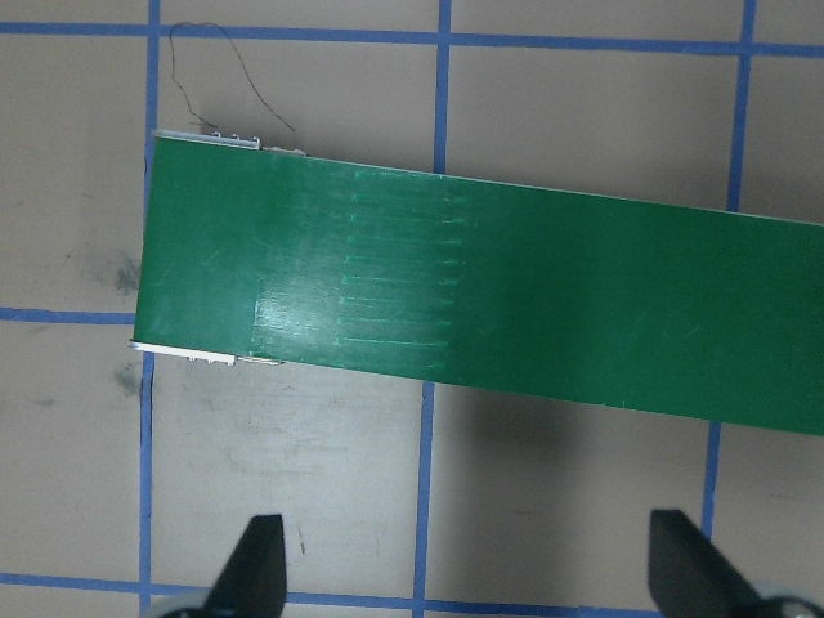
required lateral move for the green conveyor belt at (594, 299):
right
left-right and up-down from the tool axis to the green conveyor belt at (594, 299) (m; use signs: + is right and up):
(0.116, 0.037)
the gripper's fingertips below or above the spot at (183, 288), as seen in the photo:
below
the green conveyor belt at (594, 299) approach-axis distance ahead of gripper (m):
0.273
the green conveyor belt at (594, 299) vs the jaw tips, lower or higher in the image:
higher
